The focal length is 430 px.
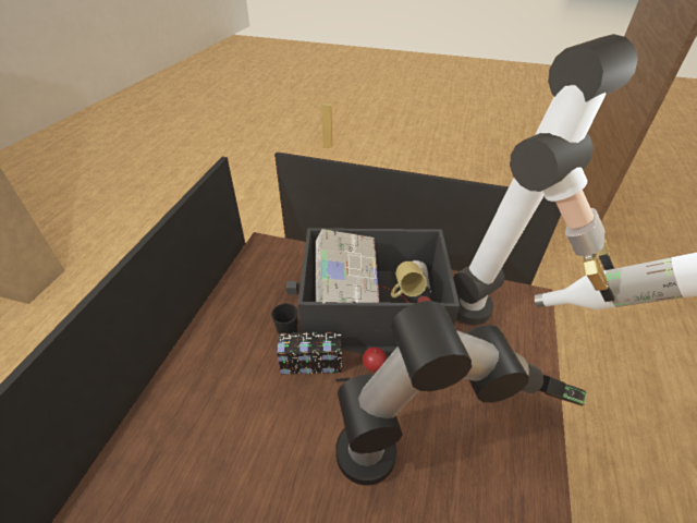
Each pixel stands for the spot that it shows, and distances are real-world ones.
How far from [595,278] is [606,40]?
0.40m

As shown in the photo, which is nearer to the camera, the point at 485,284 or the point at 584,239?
the point at 584,239

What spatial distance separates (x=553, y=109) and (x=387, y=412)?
60.5cm

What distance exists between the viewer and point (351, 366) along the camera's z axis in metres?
1.14

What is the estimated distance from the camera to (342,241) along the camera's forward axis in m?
1.19

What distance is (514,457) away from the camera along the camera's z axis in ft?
3.18

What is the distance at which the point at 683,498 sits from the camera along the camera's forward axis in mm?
1543

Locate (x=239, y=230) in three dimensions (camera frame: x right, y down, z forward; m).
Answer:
(-0.389, -0.110, 1.538)

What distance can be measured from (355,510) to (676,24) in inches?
91.57

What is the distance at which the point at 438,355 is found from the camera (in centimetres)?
65.3

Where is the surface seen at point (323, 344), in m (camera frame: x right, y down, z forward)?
(-0.061, 0.207, 1.077)

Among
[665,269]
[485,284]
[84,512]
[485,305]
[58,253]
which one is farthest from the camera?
[58,253]

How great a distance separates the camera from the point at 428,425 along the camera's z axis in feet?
3.35

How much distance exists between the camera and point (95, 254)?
8.093ft

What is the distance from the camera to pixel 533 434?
39.68 inches

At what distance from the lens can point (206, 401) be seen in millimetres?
1065

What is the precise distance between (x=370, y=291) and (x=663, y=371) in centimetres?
160.8

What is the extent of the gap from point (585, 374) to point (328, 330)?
4.520 ft

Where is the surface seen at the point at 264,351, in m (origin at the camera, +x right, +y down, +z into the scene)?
(-0.229, 0.244, 1.173)

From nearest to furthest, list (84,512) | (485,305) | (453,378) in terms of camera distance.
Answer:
(453,378), (84,512), (485,305)

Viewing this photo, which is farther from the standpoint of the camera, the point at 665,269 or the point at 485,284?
the point at 485,284

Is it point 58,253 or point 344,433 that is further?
point 58,253

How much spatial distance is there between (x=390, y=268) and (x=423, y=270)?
0.13 meters
